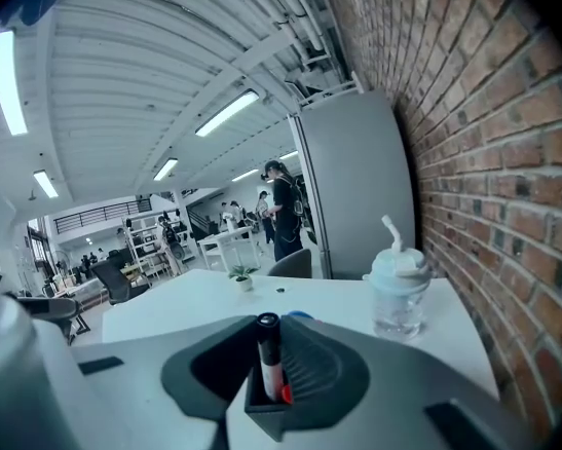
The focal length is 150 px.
the spot at pixel (285, 176) depth ... 1.8 m
the spot at pixel (227, 142) camera distance ... 3.7 m
distance from camera to the spot at pixel (367, 205) ... 0.8 m
farther of the spot at pixel (198, 300) and the spot at pixel (229, 175) ... the spot at pixel (229, 175)
